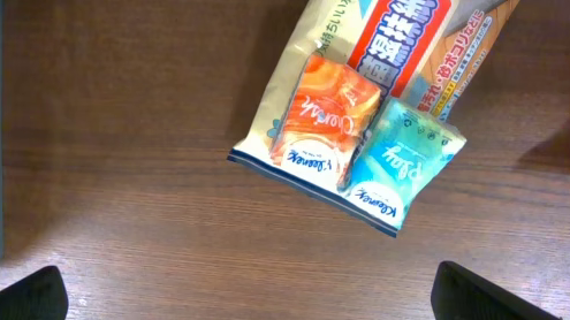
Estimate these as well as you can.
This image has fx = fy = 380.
Please report the left/right offset of the packet at [413, 144] from the gripper. I need it in inches. Answer: right: 3.9
How far should I advance the hand so its fingertips are level with the packet at [413, 144], in inches? Leave out the unit. Answer: 5.4
